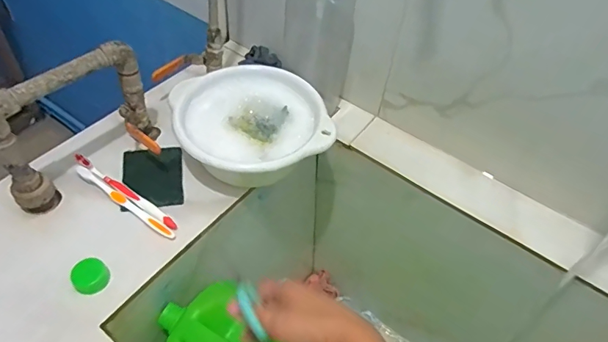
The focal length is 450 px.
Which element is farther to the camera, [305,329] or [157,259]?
[157,259]

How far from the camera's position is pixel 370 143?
704 millimetres

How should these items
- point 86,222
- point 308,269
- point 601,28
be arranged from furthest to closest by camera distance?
point 308,269, point 86,222, point 601,28

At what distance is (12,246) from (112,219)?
118 mm

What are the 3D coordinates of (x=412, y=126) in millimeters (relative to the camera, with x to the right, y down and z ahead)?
(171, -70, 706)

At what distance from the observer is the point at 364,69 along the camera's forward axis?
0.705 meters

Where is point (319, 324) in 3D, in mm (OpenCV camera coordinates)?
(13, 129, 376)

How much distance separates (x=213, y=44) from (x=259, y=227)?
0.289 m

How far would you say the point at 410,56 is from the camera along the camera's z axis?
0.635 m

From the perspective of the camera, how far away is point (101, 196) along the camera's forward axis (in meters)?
0.596

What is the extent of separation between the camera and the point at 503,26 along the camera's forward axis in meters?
0.526

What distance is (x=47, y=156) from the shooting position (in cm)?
64.1

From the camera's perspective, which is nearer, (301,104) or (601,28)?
(601,28)

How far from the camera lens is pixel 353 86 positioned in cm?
73.2

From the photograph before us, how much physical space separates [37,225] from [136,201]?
12.5 centimetres

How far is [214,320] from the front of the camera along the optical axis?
533 millimetres

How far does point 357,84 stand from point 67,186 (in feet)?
1.493

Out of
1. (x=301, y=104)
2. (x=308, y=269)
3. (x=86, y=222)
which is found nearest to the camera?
(x=86, y=222)

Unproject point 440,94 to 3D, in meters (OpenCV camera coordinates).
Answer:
(0.192, -0.108, 0.629)

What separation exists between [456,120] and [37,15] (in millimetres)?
1545

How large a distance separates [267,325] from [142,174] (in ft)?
1.126

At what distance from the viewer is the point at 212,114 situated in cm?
61.5

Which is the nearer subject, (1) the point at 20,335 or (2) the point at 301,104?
(1) the point at 20,335
